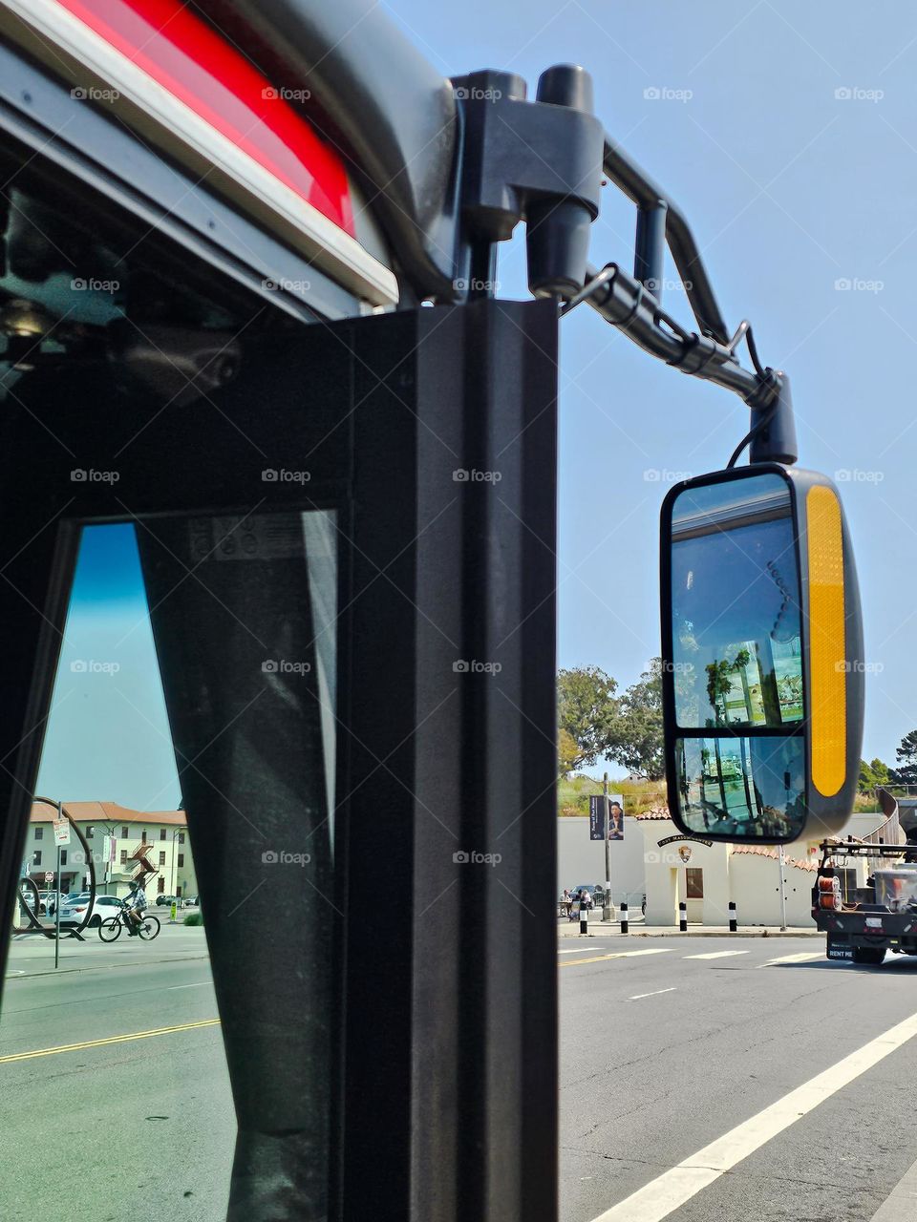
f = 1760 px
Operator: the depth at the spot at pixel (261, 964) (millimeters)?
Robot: 1918 mm
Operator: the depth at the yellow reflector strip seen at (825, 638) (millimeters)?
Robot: 1936 mm
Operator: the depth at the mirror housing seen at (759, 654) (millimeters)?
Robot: 1958 mm
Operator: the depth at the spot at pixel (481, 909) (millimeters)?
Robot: 1902 mm
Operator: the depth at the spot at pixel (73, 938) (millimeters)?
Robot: 1931 mm
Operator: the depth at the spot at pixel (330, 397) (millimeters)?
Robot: 1914 mm
